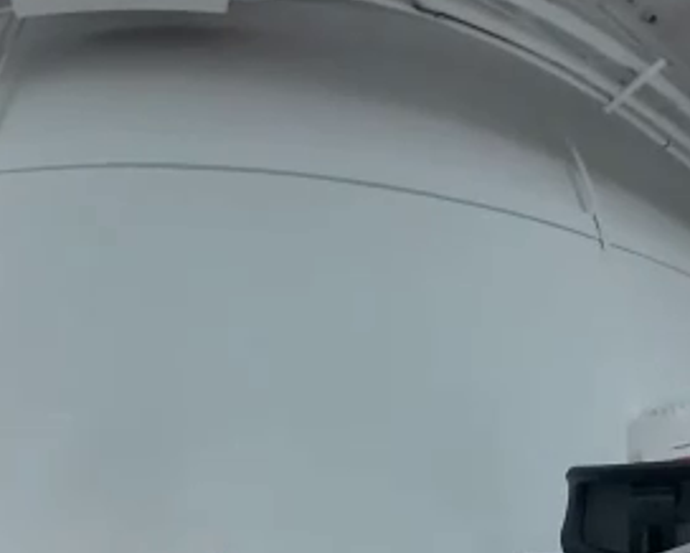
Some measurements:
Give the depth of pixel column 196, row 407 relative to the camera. roughly 89.2 centimetres
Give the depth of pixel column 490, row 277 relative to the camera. roughly 145.6 centimetres
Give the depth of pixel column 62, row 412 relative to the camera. roughly 77.5 centimetres
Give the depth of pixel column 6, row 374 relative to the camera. roughly 77.3 centimetres
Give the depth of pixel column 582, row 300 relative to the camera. roughly 160.9 centimetres
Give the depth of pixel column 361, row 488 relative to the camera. roughly 91.5 centimetres
